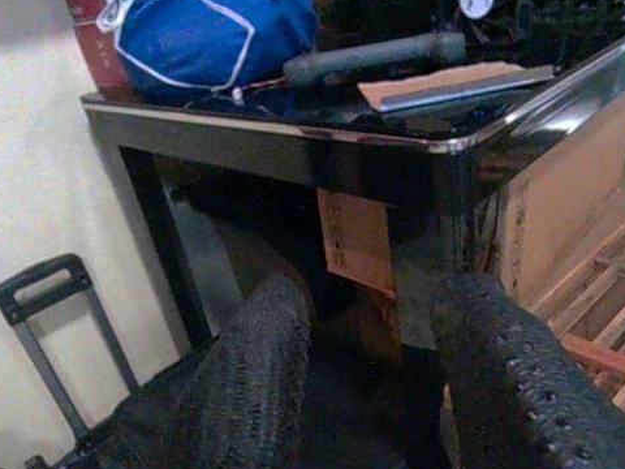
Input: As seen in the photo, which lies farther from the camera: the surface at (194, 9) or the surface at (74, 284)?
Output: The surface at (74, 284).
Input: dist the surface at (563, 252) to the surface at (16, 278) (inches)?
Output: 32.3 in.
Input: how far away is the surface at (16, 278) from the camera in this shot
Report lengths in inches.
Output: 33.3 in.
Input: How far off is the surface at (39, 156) from whoever took this picture (inches)?
Output: 33.0 in.
Input: Straight-line distance, the surface at (552, 464) to the surface at (194, 9) (inches)?
Output: 28.3 in.
Input: Estimate the distance that separates the surface at (74, 284) and the surface at (0, 361). Report lengths in inches.
Output: 6.5 in.
Input: Let me know the depth of the surface at (0, 361). Report lengths in inches.
Output: 34.0 in.
